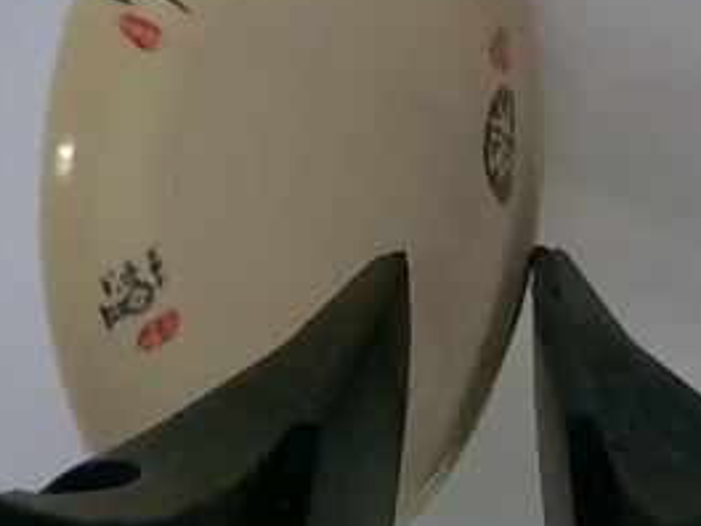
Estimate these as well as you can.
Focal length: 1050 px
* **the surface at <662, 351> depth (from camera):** 19.6 cm
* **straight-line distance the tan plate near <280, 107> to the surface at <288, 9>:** 2.0 cm
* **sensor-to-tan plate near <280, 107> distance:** 21.5 cm
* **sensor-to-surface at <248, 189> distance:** 22.2 cm
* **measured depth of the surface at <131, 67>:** 23.1 cm
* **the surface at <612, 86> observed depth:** 19.0 cm
